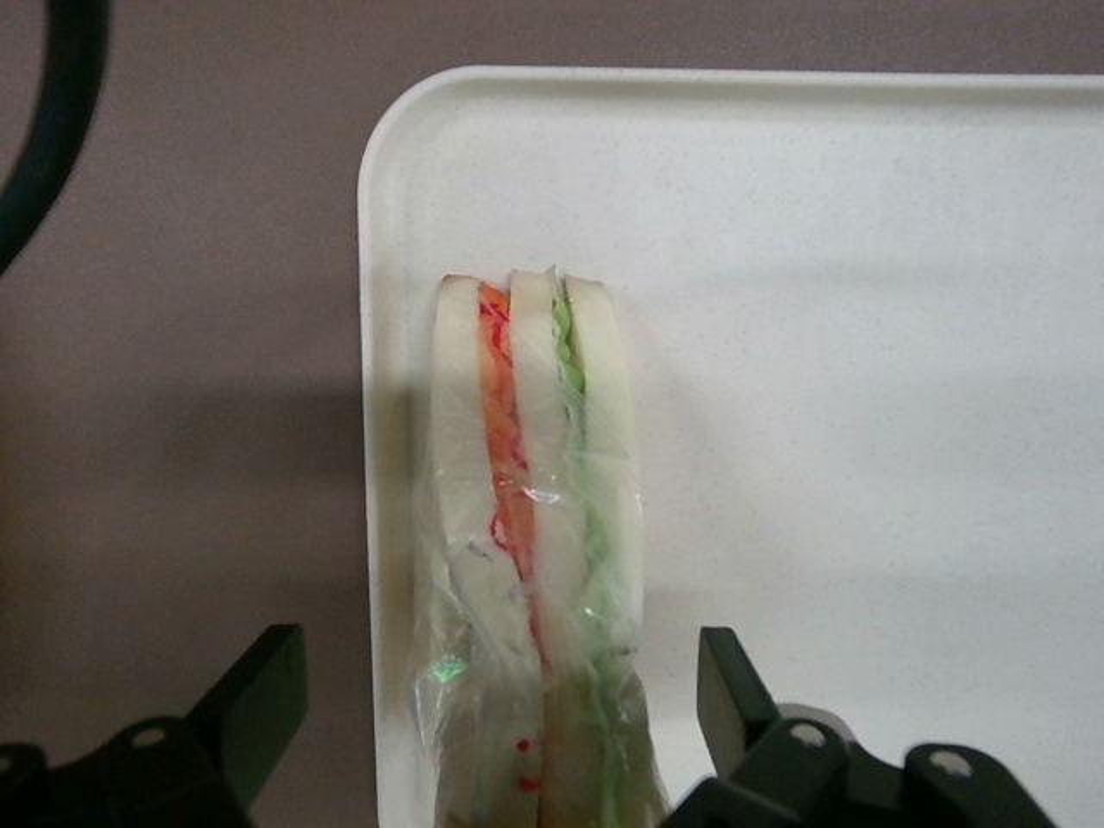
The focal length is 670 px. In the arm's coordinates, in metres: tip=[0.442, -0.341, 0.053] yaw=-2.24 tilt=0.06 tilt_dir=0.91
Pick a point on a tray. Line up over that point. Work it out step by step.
Tray: pixel (827, 313)
Spot straight below the gripper: (506, 637)
Error right in the image ≈ 0.089 m
Error up in the image ≈ 0.077 m
Image right, in the arm's axes = (cos(yaw), sin(yaw)) = (cos(-2.24), sin(-2.24)) = (-0.620, -0.784)
Image up, in the arm's axes = (-sin(yaw), cos(yaw)) = (0.784, -0.620)
Move = error right * image right + error up * image up = 0.089 * (-0.620, -0.784) + 0.077 * (0.784, -0.620) = (0.005, -0.118) m
Goal = tip + move = (0.442, -0.341) + (0.005, -0.118) = (0.447, -0.459) m
Distance to move = sqrt(0.005^2 + (-0.118)^2) = 0.118 m
Lined up already (within 0.02 m)? 0.118 >= 0.02, so no
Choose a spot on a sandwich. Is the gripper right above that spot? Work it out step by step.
Sandwich: pixel (533, 551)
Spot straight below the gripper: (506, 637)
Error right in the image ≈ 0.008 m
Error up in the image ≈ 0.028 m
Image right, in the arm's axes = (cos(yaw), sin(yaw)) = (cos(-2.24), sin(-2.24)) = (-0.620, -0.784)
Image up, in the arm's axes = (-sin(yaw), cos(yaw)) = (0.784, -0.620)
Move = error right * image right + error up * image up = 0.008 * (-0.620, -0.784) + 0.028 * (0.784, -0.620) = (0.017, -0.024) m
Goal = tip + move = (0.442, -0.341) + (0.017, -0.024) = (0.459, -0.365) m
Distance to move = sqrt(0.017^2 + (-0.024)^2) = 0.029 m
Lined up (within 0.02 m)? 0.029 >= 0.02, so no
